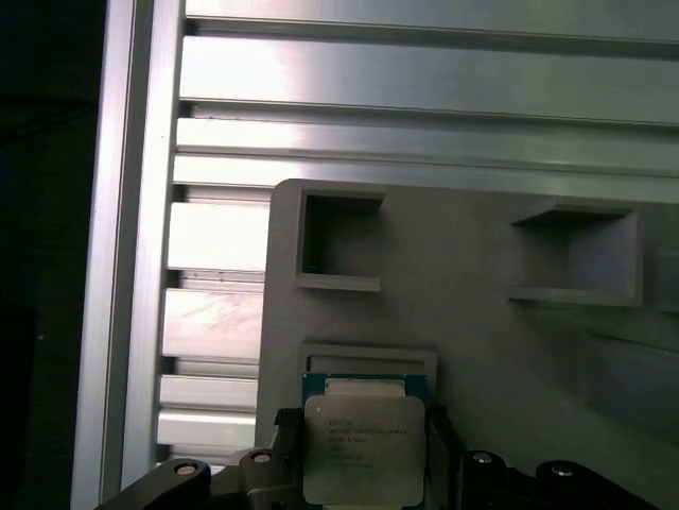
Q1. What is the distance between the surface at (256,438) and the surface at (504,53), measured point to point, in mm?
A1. 212 mm.

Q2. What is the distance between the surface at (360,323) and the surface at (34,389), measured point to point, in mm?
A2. 1156 mm.

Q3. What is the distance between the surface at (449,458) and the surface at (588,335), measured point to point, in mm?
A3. 107 mm.

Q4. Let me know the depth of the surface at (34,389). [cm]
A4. 101.7 cm.

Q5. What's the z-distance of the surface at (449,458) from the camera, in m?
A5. 0.117 m.

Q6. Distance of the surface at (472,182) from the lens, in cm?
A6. 19.7 cm.

